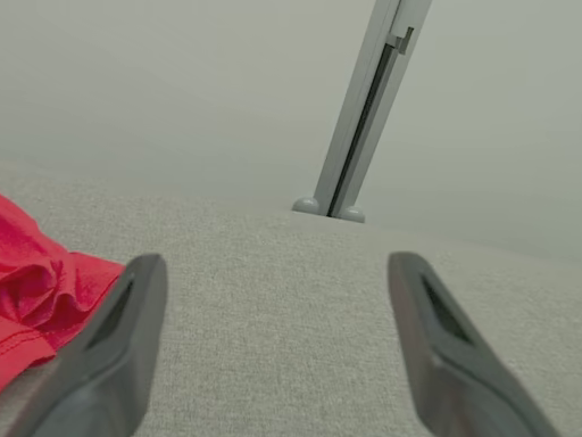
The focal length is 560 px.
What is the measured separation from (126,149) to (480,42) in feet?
1.581

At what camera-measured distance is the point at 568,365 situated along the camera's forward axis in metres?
0.348

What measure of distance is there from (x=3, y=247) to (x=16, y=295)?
2.9 centimetres

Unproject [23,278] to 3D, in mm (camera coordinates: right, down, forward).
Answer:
(-118, 26, 245)

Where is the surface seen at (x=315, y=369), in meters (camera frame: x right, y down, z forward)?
(0.013, 0.076, 0.283)

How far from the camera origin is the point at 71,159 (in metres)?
0.737

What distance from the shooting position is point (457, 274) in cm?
43.1

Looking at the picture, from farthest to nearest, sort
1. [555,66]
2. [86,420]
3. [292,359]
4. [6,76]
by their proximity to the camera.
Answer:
[555,66] → [6,76] → [292,359] → [86,420]

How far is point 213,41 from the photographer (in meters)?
0.688

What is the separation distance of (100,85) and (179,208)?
0.352 metres

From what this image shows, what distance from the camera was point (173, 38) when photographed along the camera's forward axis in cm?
68.1

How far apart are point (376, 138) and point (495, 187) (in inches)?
8.06

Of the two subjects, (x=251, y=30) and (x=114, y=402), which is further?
(x=251, y=30)

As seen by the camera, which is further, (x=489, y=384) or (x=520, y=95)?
(x=520, y=95)

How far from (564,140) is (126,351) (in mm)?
856

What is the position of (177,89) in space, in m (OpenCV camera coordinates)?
(-0.142, -0.163, 0.711)

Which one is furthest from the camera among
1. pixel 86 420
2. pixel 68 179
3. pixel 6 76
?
pixel 6 76

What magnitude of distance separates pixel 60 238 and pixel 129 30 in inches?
16.28

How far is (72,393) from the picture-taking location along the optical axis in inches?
2.82

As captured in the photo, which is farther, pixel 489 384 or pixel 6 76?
pixel 6 76

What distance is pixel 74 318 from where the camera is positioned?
246 mm

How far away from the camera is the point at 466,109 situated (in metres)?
0.773

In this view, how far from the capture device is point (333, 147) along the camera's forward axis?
2.558 feet
